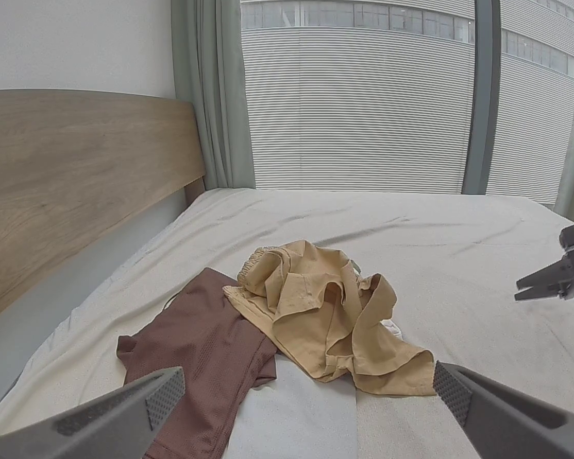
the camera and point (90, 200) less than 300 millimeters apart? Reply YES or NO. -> NO
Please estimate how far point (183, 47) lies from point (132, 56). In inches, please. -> My estimate is 15.5 inches.
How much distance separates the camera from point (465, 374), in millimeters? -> Depth: 75 millimeters.
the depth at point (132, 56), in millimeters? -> 851 millimeters, roughly.
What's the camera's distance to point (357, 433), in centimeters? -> It's about 27.9 centimeters away.
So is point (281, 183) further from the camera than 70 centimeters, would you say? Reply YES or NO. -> YES
